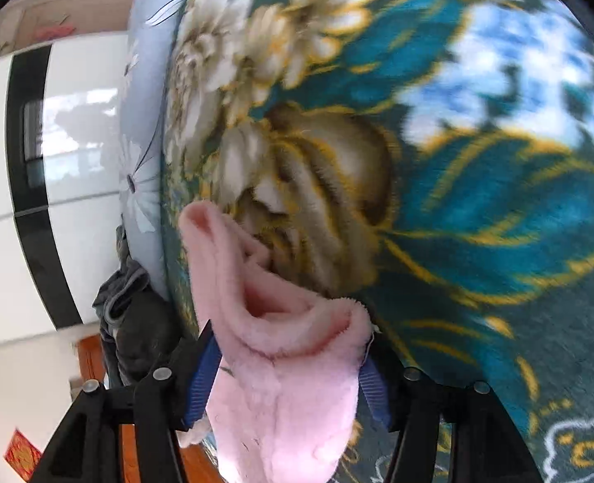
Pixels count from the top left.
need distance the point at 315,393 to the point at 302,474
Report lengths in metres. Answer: 0.060
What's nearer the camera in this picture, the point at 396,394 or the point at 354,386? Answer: point at 396,394
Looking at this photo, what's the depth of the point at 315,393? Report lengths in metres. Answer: 0.088
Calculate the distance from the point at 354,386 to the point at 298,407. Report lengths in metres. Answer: 0.025
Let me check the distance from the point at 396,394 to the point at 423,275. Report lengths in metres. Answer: 0.043
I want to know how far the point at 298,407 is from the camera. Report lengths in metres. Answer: 0.089
